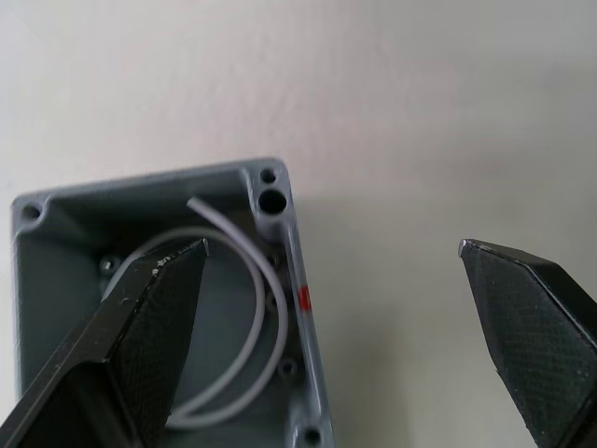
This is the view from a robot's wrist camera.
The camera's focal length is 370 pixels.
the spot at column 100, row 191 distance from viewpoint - 9.8 cm
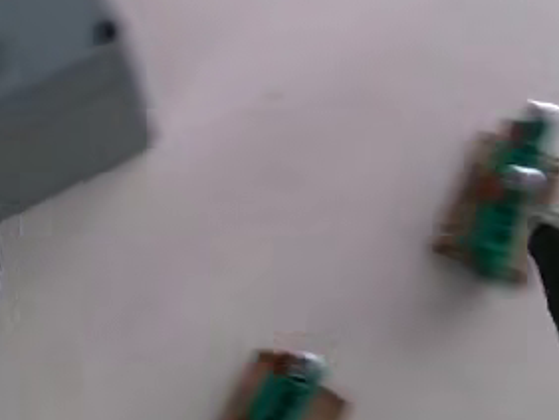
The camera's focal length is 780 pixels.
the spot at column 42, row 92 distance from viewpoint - 19.3 cm
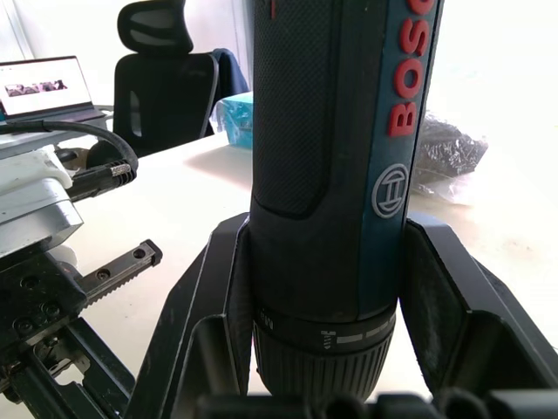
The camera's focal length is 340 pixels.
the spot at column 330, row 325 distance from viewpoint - 7.6 cm
